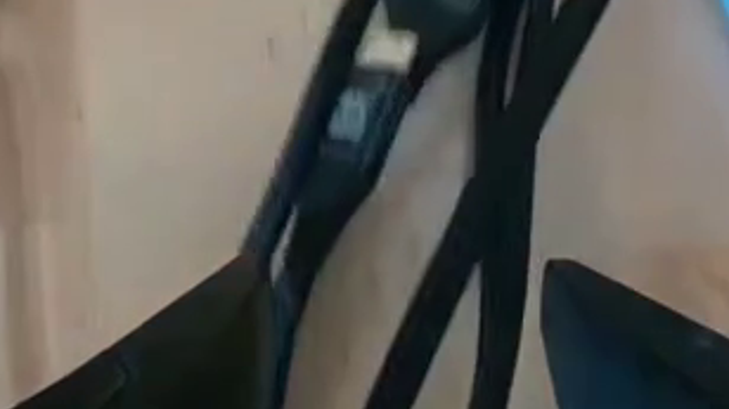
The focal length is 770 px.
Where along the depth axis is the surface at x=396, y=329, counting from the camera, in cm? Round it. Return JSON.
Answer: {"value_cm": 15}
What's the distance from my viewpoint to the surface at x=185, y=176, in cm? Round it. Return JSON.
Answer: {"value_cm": 15}
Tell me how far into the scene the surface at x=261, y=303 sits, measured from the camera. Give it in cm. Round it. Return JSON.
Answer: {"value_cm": 10}
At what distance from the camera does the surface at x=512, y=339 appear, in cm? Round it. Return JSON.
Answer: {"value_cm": 15}
